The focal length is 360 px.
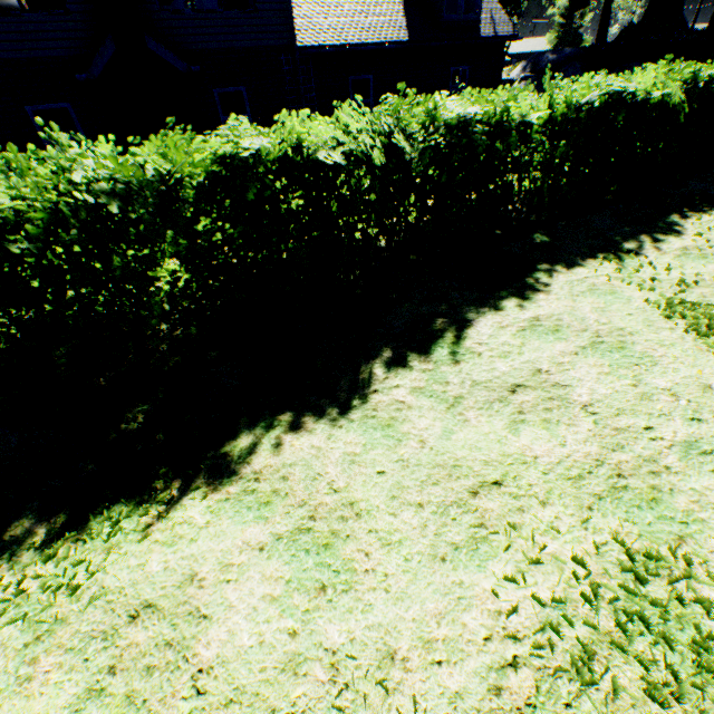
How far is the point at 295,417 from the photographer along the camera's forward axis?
4016 millimetres

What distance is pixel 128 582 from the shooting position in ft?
9.24

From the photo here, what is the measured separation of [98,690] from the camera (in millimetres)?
2324

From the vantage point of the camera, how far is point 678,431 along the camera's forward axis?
11.1ft

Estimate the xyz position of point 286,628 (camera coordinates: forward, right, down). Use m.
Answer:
(2.45, -0.49, 1.86)

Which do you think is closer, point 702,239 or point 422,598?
point 422,598

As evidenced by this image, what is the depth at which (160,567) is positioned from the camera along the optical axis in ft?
9.40

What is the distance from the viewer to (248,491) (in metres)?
3.40

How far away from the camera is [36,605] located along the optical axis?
9.14 ft

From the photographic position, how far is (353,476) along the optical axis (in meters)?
3.41

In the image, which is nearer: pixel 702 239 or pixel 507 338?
pixel 507 338

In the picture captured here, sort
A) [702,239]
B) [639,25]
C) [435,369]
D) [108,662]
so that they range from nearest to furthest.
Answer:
[108,662], [435,369], [702,239], [639,25]

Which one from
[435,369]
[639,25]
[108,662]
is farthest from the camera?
[639,25]

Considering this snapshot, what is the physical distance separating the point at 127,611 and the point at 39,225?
3.69 m

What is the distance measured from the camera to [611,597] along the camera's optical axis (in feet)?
8.05

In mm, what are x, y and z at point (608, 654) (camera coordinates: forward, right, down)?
(2232, 1573, 1859)

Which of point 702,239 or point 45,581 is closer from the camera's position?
point 45,581

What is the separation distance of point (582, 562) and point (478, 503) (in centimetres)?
82

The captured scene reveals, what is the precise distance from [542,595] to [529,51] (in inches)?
3812

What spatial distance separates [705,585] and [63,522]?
519 centimetres

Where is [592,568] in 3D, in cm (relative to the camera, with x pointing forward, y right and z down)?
(267, 177, 158)

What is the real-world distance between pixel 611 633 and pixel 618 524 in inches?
33.6

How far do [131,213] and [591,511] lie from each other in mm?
5123
